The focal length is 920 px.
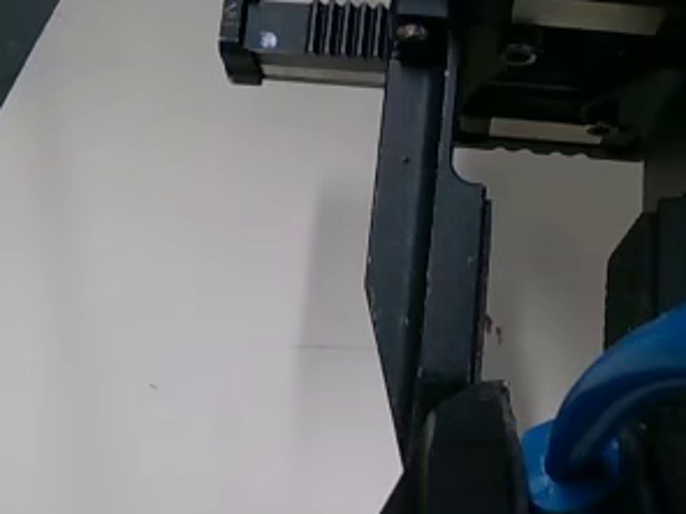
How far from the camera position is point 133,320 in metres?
0.183

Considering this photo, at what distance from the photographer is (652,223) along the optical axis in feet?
0.390

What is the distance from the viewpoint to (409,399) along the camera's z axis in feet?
0.358

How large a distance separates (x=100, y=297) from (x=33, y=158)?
0.044 meters

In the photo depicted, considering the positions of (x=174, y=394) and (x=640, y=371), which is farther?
(x=174, y=394)

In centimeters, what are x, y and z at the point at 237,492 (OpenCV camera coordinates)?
(-1.8, 4.1, 15.8)

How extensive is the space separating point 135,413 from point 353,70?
7.4cm

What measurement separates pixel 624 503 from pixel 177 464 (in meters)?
0.104

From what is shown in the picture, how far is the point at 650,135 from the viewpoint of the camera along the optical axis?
0.137 m

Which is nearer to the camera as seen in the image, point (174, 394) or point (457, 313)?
point (457, 313)

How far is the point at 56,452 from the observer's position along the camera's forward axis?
16.7 cm

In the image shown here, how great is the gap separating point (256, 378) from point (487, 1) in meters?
0.085

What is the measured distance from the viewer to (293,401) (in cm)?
16.7

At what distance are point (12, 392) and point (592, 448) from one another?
0.132 metres

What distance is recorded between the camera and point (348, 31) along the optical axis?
139mm

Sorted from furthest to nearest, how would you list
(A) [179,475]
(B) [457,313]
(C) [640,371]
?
(A) [179,475] > (B) [457,313] > (C) [640,371]

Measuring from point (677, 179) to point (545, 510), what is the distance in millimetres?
61

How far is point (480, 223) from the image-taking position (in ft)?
0.381

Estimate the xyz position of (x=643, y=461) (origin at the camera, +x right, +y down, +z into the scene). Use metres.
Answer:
(0.025, 0.017, 0.072)

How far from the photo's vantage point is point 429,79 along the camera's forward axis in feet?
0.404

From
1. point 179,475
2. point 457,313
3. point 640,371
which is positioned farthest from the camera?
point 179,475

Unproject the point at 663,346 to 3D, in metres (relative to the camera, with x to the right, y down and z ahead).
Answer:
(0.021, 0.006, 0.059)
